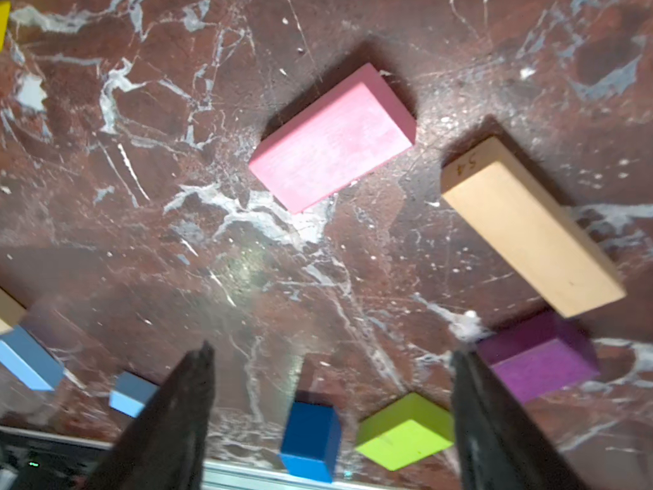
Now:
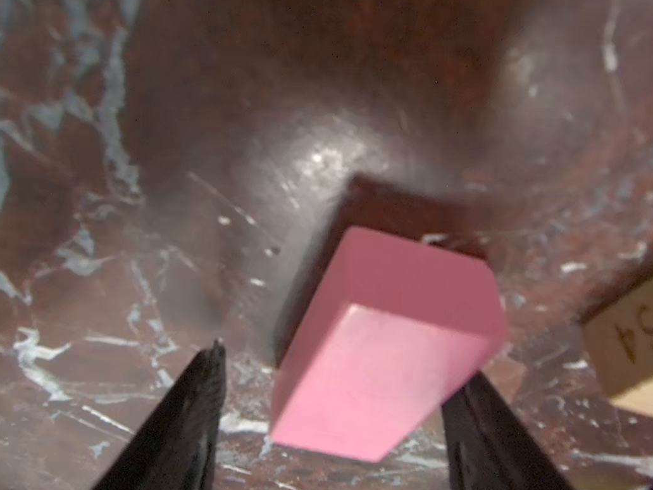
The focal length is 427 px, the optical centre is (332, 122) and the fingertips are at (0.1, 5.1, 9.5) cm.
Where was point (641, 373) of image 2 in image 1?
[461, 179]
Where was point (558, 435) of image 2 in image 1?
[410, 272]
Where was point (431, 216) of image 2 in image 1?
[388, 58]
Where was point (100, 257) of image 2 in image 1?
[205, 21]
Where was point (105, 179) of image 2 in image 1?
out of view
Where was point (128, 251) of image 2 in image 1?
[223, 23]
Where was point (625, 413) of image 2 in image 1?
[452, 258]
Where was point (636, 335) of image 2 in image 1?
[465, 166]
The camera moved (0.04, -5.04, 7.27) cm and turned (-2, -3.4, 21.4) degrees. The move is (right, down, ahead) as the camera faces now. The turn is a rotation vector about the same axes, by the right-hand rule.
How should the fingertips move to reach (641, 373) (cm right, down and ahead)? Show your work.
In image 1: (461, 179)
Lens distortion: small
Without the rotation = (461, 179) rotated by (2, 3.4, -21.4) degrees = (498, 109)
Parallax in y = 109 - 373 = -264 px
Pixels from centre = 109 - 122 = -13 px
Depth = (focal length * move down - pixels from centre * move ahead) / parallax = (427 * (-5.04) - (-13) * 7.27) / (-264) = (-2152.08 - (-94.51)) / (-264) = -2057.57 / (-264) = 7.8 cm
Right of the camera ≈ 5.7 cm
Down from the camera ≈ 4.3 cm
From the fingertips = (right, down, depth) - fingertips = (5.7, 4.3, 7.8) - (0.1, 5.1, 9.5) = (5.6, -0.8, -1.7) cm
Would closing now pinch that exact spot? no
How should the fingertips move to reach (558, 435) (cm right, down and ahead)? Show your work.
In image 1: (410, 272)
Lens distortion: small
Without the rotation = (410, 272) rotated by (2, 3.4, -21.4) degrees = (482, 215)
Parallax in y = 215 - 435 = -220 px
Pixels from centre = 215 - 122 = 93 px
Depth = (focal length * move down - pixels from centre * move ahead) / parallax = (427 * (-5.04) - 93 * 7.27) / (-220) = (-2152.08 - 676.11) / (-220) = -2828.19 / (-220) = 12.9 cm
Right of the camera ≈ 6.9 cm
Down from the camera ≈ 8.9 cm
From the fingertips = (right, down, depth) - fingertips = (6.9, 8.9, 12.9) - (0.1, 5.1, 9.5) = (6.8, 3.8, 3.4) cm
Would closing now pinch that exact spot? no
